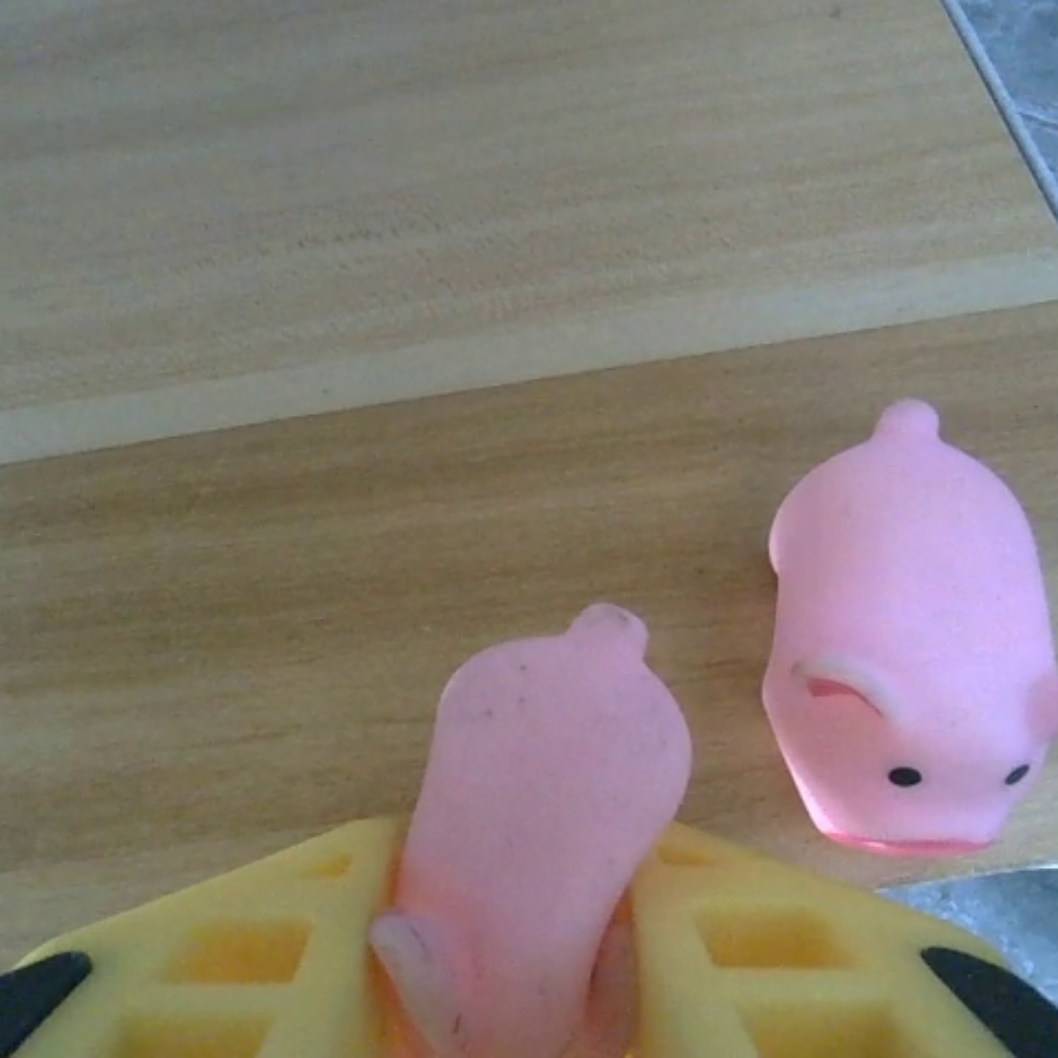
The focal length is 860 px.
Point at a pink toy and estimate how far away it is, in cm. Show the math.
Location: (920, 699)
Opposite edges: (798, 484), (1012, 807)
Size in pixels = √((1012 - 798)² + (807 - 484)²) = 387 px
True size ≈ 4.1 cm
Distance from the camera = focal length · true size / size in pixels = 860 · 4.1 / 387 = 9.1 cm
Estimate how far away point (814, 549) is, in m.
0.097
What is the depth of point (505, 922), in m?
0.073
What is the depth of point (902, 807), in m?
0.089
